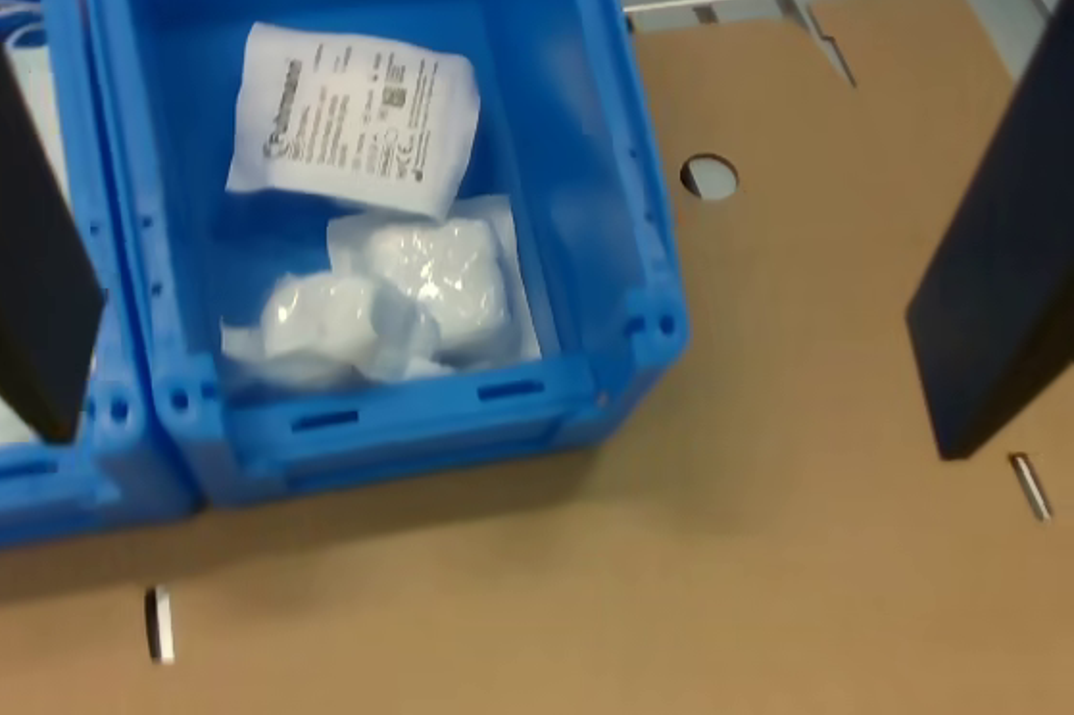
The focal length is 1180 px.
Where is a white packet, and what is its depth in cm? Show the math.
Location: (364, 120)
Edges: (236, 105), (473, 137)
Size in the image = √((473 − 236)² + (137 − 105)²) = 239 px
Real size ≈ 8.5 cm
Depth = focal length × real size / size in the image = 1180 × 8.5 / 239 = 42.0 cm
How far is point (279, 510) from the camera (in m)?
0.42
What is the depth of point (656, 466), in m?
0.43
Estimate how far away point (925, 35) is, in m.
0.54
